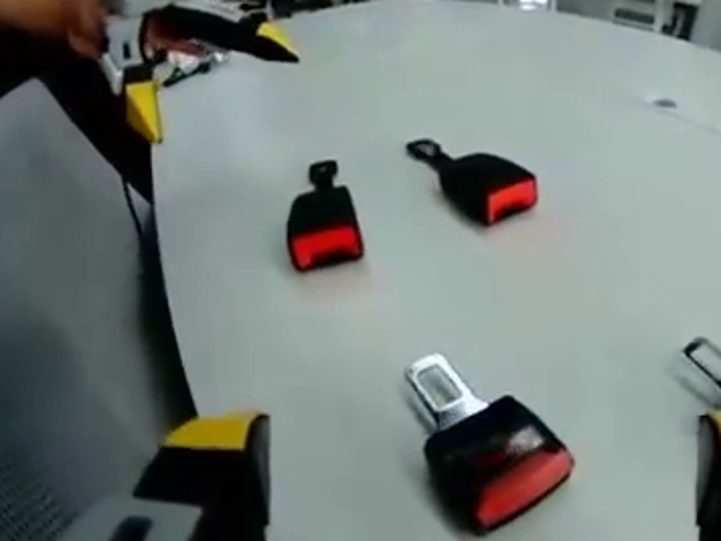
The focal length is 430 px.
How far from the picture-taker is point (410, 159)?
391 mm

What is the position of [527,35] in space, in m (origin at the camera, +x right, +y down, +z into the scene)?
(0.342, -0.512, 0.774)

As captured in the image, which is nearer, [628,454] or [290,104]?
[628,454]

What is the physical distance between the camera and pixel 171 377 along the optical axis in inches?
10.16

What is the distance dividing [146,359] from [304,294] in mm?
122

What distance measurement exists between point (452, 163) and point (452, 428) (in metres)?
0.227

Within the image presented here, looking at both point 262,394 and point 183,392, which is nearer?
point 262,394

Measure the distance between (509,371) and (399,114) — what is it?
1.196ft

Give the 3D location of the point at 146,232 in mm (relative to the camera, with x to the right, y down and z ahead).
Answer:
(-215, -32, 387)

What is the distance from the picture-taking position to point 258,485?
98 mm

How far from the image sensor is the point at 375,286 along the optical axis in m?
0.271

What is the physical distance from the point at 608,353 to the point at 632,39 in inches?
36.10

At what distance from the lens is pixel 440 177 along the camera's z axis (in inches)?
13.03

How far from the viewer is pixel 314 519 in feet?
0.550

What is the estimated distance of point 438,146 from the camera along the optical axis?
0.389 meters

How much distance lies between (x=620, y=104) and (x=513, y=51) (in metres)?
0.298

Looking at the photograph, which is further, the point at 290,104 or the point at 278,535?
the point at 290,104

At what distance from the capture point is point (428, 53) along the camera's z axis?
0.703 meters

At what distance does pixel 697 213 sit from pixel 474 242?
0.626ft

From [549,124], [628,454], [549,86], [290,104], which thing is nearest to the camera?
[628,454]

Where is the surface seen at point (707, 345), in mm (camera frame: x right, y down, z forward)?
(176, 45, 166)

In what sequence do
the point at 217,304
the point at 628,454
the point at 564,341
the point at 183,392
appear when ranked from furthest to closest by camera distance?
1. the point at 217,304
2. the point at 183,392
3. the point at 564,341
4. the point at 628,454

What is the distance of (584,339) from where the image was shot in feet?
0.684
